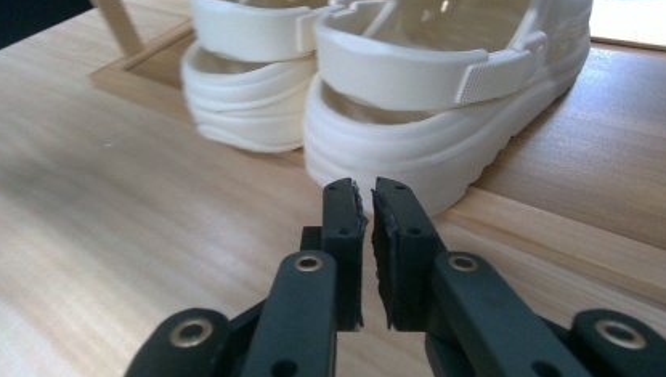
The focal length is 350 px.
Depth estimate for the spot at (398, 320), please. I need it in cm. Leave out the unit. 7.5
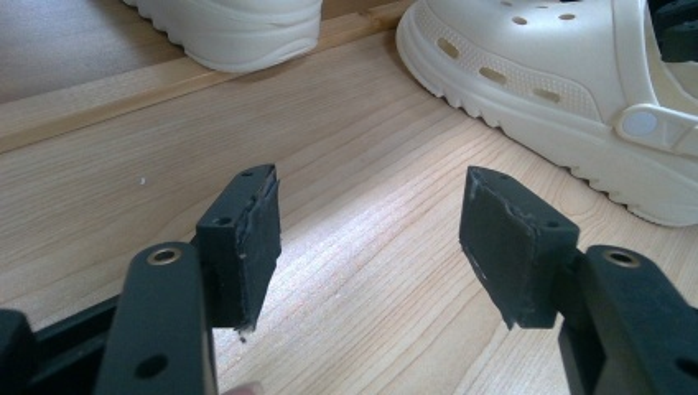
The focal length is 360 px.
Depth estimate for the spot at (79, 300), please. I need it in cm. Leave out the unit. 13.8
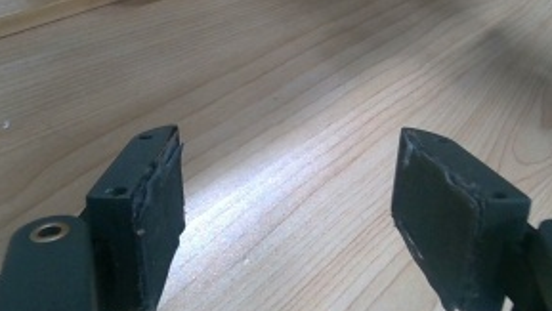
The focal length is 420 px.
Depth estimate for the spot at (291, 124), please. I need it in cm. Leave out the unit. 20.1
